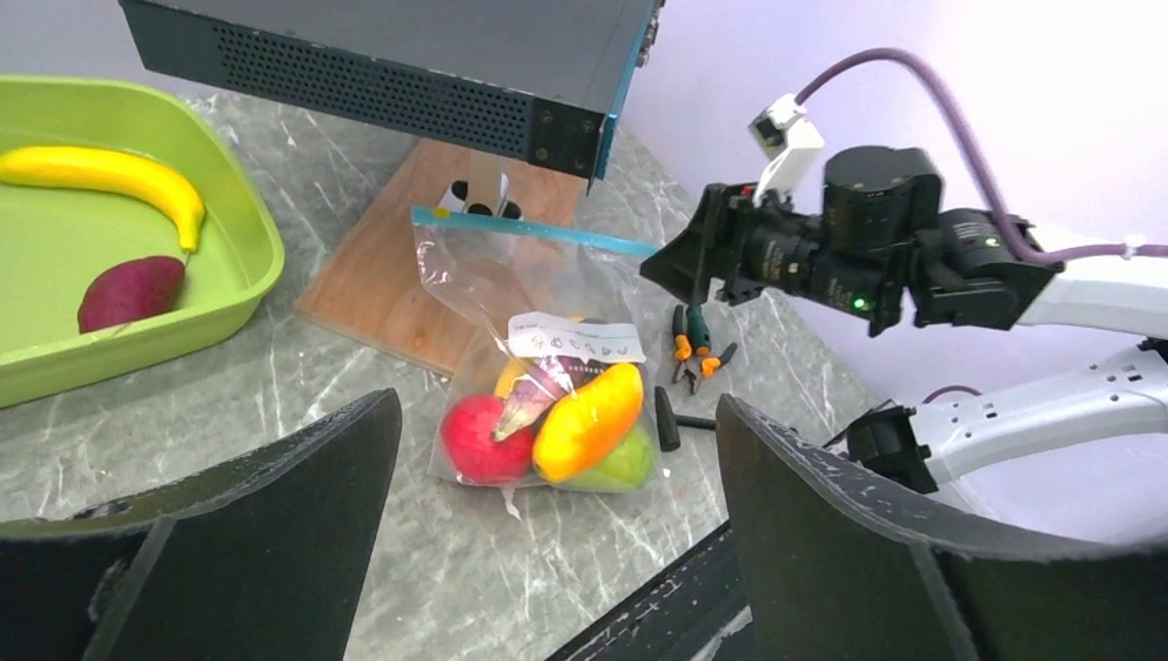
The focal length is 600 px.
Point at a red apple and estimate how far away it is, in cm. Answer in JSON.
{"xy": [492, 464], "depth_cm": 45.5}
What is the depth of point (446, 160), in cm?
77.0
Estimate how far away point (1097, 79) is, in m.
0.62
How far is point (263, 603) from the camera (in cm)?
8.5
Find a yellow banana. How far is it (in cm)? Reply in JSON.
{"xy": [87, 168], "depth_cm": 51.0}
